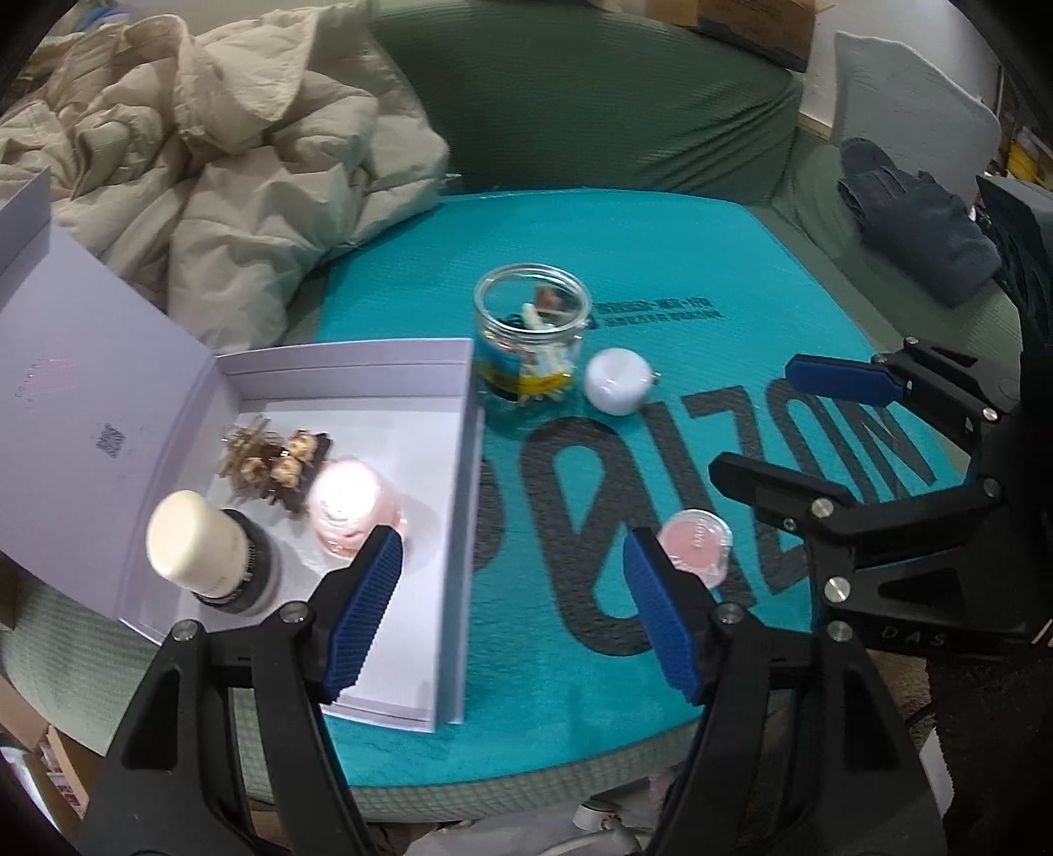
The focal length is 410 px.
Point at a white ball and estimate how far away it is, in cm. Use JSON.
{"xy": [619, 382], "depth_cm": 27.1}
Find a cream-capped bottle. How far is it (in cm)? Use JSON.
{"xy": [191, 547], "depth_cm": 14.5}
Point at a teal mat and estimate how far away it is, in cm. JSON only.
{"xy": [659, 251], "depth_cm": 43.7}
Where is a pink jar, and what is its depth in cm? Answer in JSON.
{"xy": [349, 508], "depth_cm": 19.8}
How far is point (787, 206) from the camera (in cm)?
60.2
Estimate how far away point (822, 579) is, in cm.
7.5
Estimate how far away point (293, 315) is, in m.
0.37
